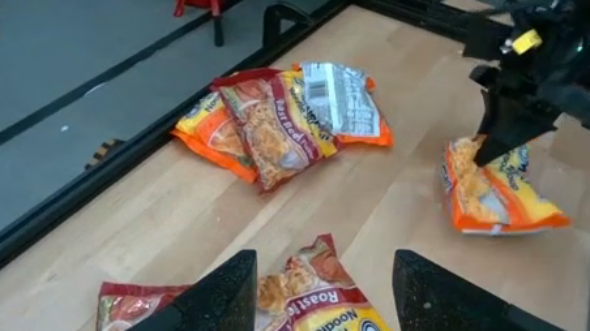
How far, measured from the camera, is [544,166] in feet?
1.708

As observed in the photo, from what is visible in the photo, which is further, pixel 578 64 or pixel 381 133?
pixel 381 133

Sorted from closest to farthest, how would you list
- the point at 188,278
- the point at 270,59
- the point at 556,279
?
the point at 188,278 < the point at 556,279 < the point at 270,59

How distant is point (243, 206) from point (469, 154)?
0.245 metres

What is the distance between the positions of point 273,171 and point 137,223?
0.471 ft

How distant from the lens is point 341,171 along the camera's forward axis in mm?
482

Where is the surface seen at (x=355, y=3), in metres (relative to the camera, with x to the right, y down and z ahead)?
(0.108, -0.291, 0.780)

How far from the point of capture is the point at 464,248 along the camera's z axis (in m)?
0.421

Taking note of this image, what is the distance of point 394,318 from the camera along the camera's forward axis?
14.23 inches

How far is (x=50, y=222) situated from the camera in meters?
0.389

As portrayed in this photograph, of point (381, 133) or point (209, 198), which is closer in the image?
point (209, 198)

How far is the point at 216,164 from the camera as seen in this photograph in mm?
470

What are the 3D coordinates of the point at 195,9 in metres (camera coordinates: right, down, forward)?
(-0.576, -0.892, 2.460)

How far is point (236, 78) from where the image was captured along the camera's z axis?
0.461 metres

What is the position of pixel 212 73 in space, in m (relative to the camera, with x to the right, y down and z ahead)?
(-0.401, -0.440, 2.050)

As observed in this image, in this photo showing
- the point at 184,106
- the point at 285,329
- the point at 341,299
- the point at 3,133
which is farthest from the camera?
the point at 3,133

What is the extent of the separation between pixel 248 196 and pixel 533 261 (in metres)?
0.294

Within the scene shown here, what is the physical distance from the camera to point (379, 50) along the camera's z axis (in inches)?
26.61

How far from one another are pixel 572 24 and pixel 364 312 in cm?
31.1

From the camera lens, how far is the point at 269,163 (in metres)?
0.433

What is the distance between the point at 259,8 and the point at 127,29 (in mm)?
758

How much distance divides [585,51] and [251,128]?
12.39 inches
